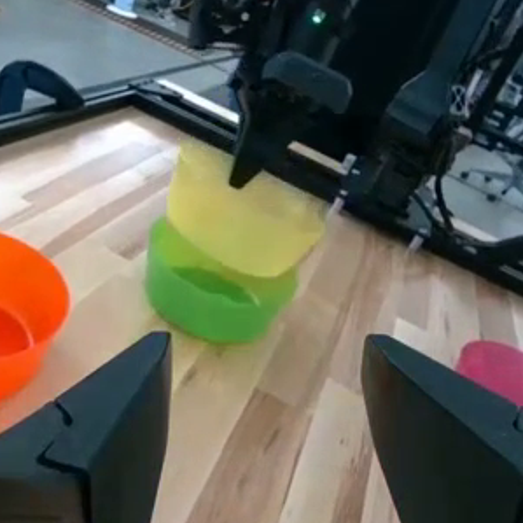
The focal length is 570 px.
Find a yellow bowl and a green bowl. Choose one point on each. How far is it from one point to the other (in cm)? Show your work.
Yellow bowl: pixel (251, 224), depth ≈ 37.9 cm
Green bowl: pixel (219, 303), depth ≈ 38.8 cm
Offset across the image ≈ 5.7 cm
Depth offset = 38.8 - 37.9 = 0.9 cm
Distance = √(offset across the image² + depth offset²) = √(5.7² + 0.9²) = 5.8 cm
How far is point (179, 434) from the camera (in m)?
0.329
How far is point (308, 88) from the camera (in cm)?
39.3
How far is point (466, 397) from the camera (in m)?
0.078
